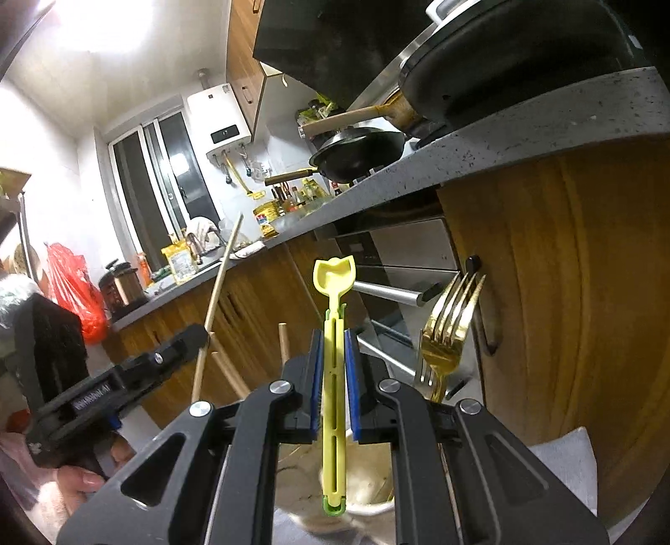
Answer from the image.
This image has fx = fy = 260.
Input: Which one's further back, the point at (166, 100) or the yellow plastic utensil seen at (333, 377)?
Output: point at (166, 100)
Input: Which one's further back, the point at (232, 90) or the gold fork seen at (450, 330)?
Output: point at (232, 90)
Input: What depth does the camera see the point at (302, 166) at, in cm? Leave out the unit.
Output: 158.5
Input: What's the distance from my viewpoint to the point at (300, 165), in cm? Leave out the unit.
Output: 158.2
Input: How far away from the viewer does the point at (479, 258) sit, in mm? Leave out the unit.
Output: 273
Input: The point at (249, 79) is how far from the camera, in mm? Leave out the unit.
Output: 1081
